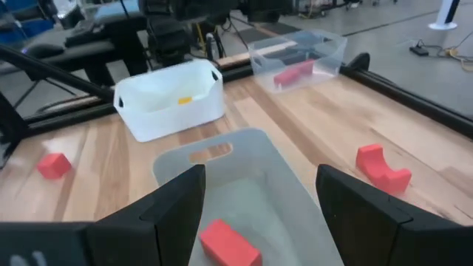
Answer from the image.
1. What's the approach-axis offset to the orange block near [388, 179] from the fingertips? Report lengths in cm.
14.6 cm.
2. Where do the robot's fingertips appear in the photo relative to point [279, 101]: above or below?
Below.
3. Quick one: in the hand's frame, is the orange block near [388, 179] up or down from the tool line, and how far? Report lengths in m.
0.092 m down.
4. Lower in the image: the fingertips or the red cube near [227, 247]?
The red cube near [227, 247].
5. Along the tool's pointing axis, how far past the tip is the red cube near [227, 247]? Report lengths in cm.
8.0 cm.
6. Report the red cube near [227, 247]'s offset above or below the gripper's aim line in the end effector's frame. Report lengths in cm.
12.7 cm down.
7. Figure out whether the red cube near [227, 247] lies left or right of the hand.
Left.
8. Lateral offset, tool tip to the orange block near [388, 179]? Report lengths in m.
0.163 m to the right.
